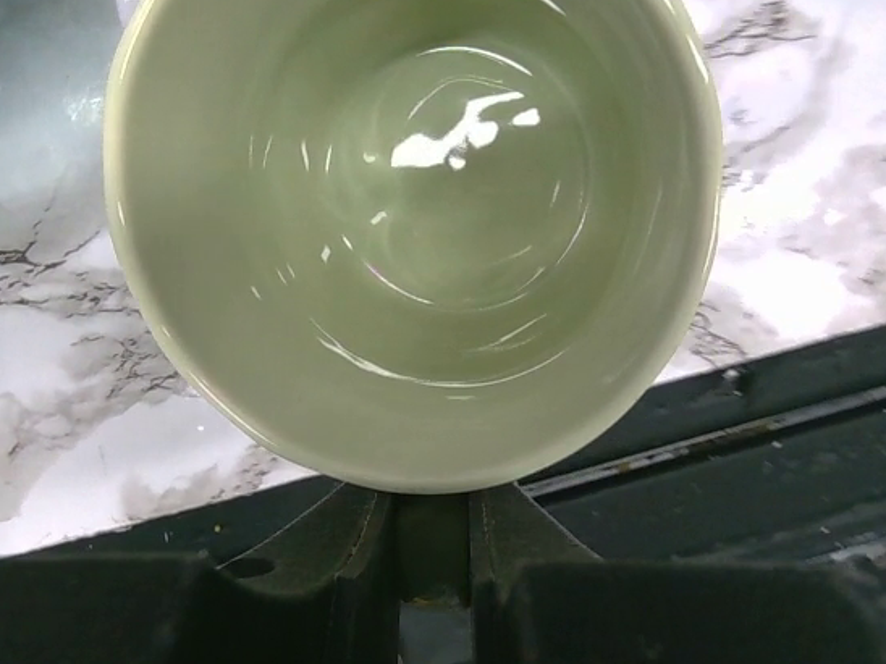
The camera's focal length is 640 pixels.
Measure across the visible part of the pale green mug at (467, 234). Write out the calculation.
True size ~ 10.2 cm
Edges: (112, 234), (715, 234)
Size in pixels = 715 - 112 = 603 px
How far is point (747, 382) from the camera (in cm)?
24.4
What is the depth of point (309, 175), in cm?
14.8
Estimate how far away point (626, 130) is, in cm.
13.5
